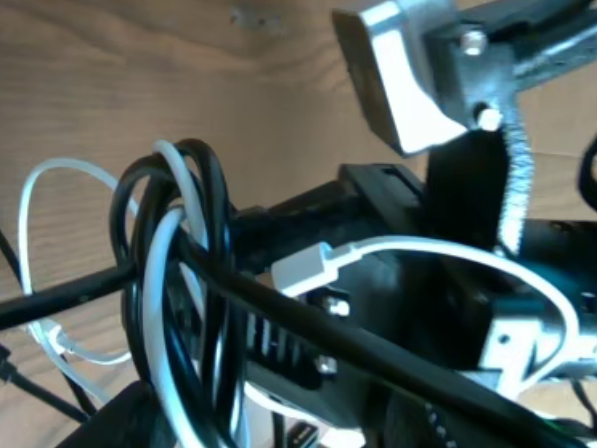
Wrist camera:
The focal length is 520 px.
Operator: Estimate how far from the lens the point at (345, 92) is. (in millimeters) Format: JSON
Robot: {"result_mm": 581}
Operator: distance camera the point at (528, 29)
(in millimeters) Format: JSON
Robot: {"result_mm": 124}
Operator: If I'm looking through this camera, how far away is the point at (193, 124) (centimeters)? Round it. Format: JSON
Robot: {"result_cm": 36}
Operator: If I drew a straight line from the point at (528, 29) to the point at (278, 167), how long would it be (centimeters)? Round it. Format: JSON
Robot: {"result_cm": 36}
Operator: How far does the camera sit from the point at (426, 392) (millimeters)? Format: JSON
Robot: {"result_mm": 78}
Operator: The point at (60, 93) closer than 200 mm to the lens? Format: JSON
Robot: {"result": false}
